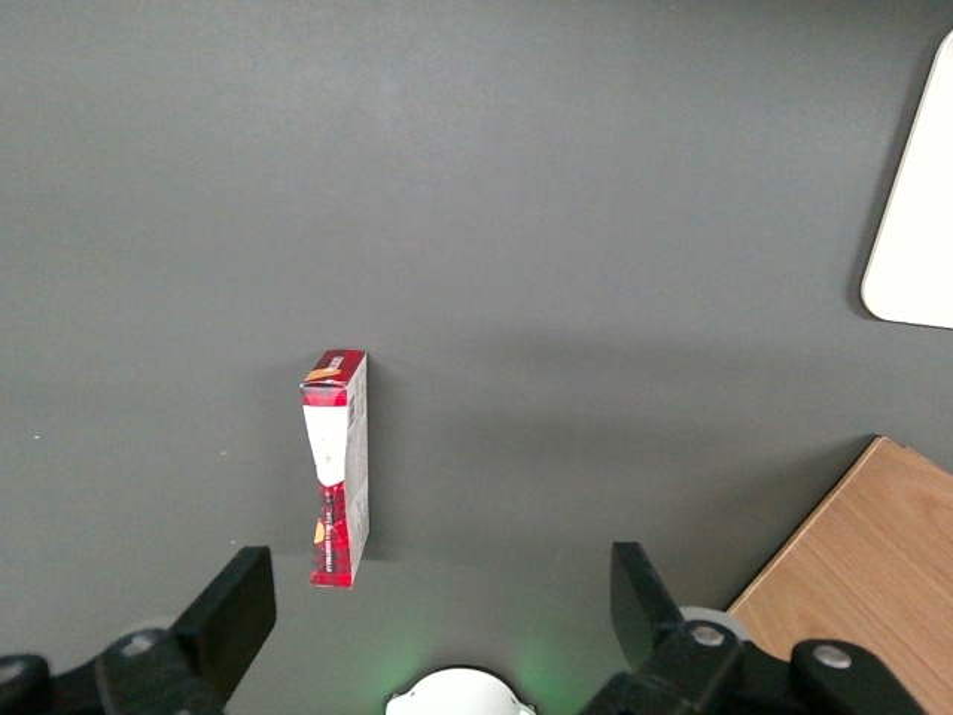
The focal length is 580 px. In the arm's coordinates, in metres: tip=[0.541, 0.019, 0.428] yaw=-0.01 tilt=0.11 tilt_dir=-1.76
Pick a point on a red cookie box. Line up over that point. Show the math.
Red cookie box: at (338, 468)
Where the gripper would land: (474, 301)
Gap right in the image ≈ -0.121 m
Gap up in the image ≈ -0.133 m
Image right, in the arm's axes = (cos(yaw), sin(yaw)) = (cos(-0.01), sin(-0.01)) = (1.000, -0.010)
Image up, in the arm's axes = (-sin(yaw), cos(yaw)) = (0.010, 1.000)
Move = gap right × image right + gap up × image up = -0.121 × (1.000, -0.010) + (-0.133) × (0.010, 1.000) = (-0.122, -0.132) m
New position = tip + move = (0.541, 0.019) + (-0.122, -0.132) = (0.419, -0.113) m
Distance to move = √((-0.122)² + (-0.132)²) = 0.180 m
Lined up before moving (within 0.02 m)? 0.180 ≥ 0.02, so no
